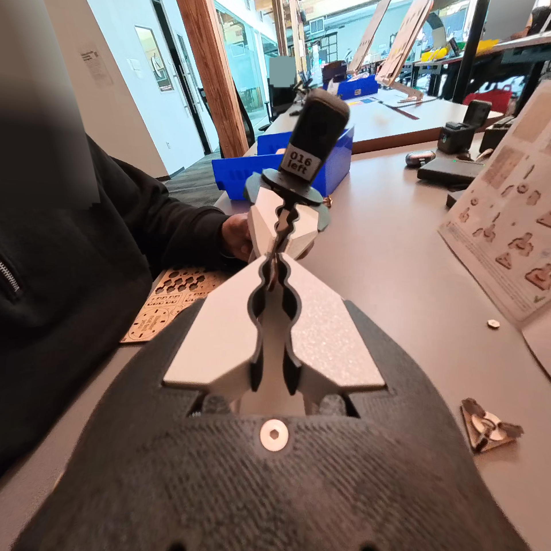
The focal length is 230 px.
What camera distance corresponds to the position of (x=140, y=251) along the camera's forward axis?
14.59 inches

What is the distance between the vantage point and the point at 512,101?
2783 millimetres

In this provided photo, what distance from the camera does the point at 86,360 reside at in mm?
257

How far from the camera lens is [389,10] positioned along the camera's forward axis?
4.400 meters

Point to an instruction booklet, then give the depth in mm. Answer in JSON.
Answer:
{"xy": [506, 238], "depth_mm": 230}

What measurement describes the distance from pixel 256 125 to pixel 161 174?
6.600ft

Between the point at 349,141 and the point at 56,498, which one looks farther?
the point at 349,141

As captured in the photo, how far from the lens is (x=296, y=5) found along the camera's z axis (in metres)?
4.809

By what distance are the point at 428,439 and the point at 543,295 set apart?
0.761 feet

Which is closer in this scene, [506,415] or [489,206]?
[506,415]

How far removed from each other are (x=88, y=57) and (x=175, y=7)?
2.434 m

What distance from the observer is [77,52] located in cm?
290.6

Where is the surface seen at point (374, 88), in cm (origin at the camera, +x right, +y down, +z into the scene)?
(69.9, -131.2, 162.5)

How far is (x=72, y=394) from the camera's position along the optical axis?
0.794ft

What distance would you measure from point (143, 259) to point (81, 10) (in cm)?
432.9

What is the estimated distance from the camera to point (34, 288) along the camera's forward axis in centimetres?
24.0

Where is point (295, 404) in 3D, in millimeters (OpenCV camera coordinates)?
(17, 109, 196)

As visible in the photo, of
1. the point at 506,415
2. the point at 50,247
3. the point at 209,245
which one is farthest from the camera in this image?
the point at 209,245

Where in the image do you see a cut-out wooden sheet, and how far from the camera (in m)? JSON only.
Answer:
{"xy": [167, 298], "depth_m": 0.337}

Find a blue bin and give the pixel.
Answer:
(268, 170)
